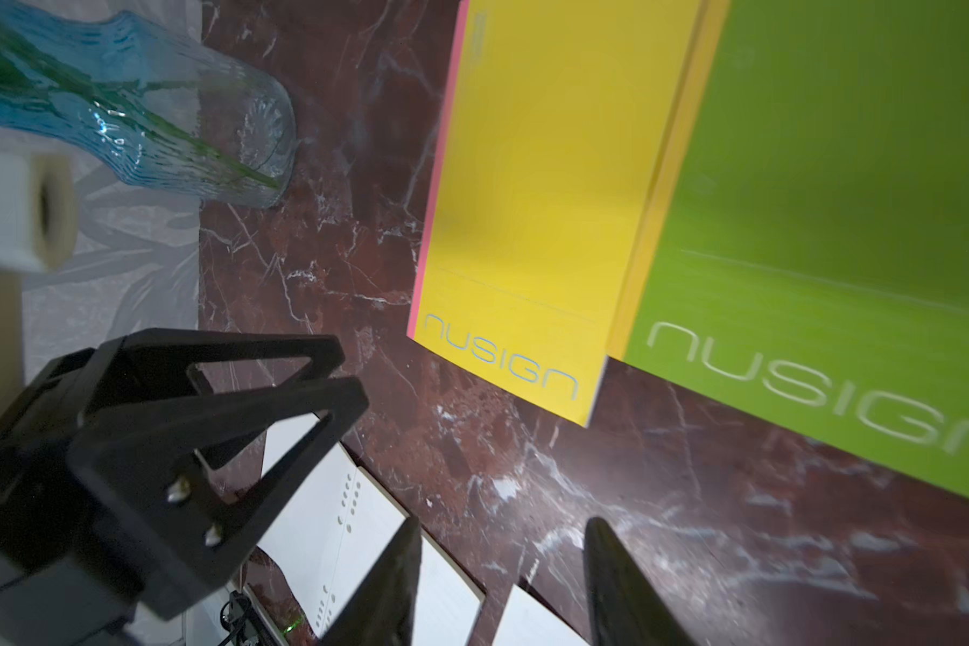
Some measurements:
Query: vertical offset of the vase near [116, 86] from the tool axis in the end effector's frame, in inches?
Result: 4.5 inches up
Query: If the gripper were to line up with the vase, would it shift left or right?
Result: Left
Query: Suppose you drive the end effector forward by 5 inches. Would you still come up short of the vase? Reply YES or NO.
Result: YES
